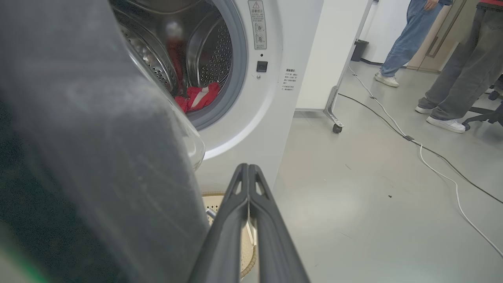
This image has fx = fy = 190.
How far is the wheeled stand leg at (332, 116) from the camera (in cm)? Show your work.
True span: about 23.2 cm
Endpoints: (329, 94), (336, 133)
Apparent span = sqrt((336 - 329)^2 + (133 - 94)^2) = 40 px
Distance = focal length * true span / apparent span = 190 * 23.2 / 40 = 110.2 cm
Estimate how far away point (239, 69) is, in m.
0.368
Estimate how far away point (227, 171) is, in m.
0.516
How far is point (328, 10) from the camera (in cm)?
82.5
